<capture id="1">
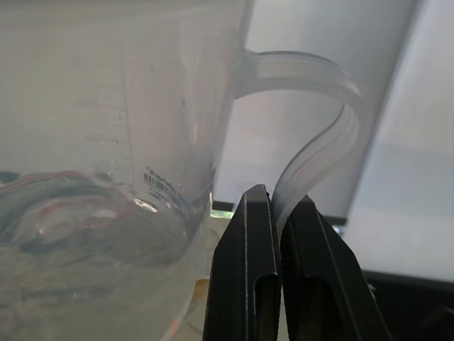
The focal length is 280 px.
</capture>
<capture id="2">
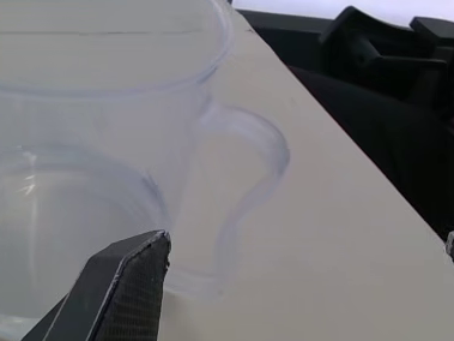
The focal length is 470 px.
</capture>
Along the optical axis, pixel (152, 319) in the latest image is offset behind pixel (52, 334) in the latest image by 2.6 centimeters.
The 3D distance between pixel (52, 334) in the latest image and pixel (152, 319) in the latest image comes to 2.8 centimeters.
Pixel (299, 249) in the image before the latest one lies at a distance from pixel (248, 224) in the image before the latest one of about 1.3 centimeters.
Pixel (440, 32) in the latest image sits 79.4 centimeters from the camera.
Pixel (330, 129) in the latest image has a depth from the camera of 31.1 centimeters.
